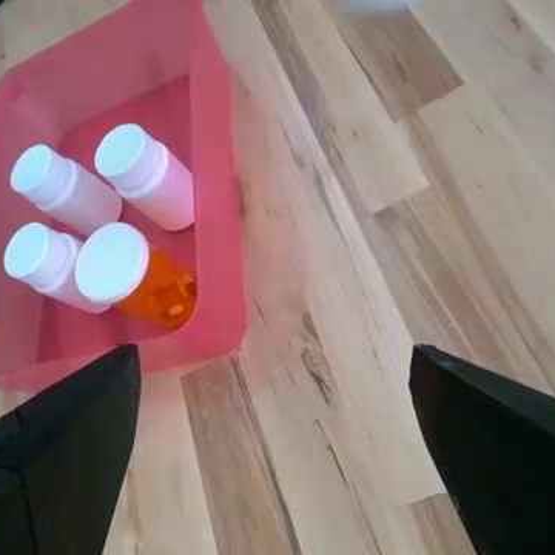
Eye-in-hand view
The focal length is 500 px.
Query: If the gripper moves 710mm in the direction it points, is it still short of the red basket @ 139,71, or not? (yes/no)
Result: No.
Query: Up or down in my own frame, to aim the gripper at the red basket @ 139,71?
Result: up
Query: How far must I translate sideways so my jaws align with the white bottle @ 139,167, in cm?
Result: 7 to the left
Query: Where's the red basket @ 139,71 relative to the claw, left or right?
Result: left
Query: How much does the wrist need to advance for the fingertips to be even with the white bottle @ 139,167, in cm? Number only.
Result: 19
